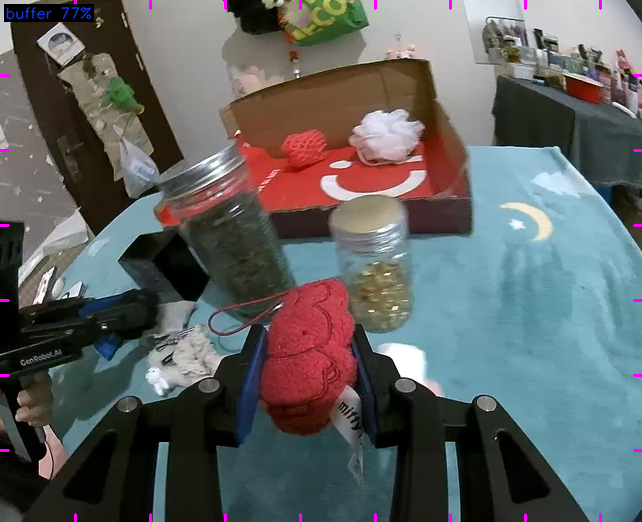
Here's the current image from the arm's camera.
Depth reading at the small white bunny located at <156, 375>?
16.2 cm
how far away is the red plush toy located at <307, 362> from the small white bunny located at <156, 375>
14.2 cm
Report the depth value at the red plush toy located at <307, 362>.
9.1 cm
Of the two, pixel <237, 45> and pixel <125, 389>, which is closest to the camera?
Pixel <125, 389>
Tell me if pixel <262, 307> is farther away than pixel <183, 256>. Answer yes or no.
No
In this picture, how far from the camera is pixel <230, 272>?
16.9 cm
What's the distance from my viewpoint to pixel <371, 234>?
12.9 cm
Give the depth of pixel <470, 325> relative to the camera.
15.5 cm
